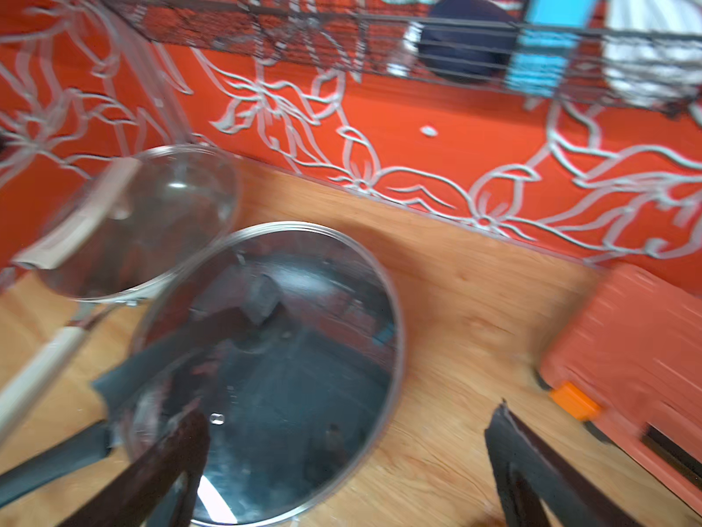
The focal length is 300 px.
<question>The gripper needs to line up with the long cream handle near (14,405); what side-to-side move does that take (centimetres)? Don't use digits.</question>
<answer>left thirty-three centimetres</answer>
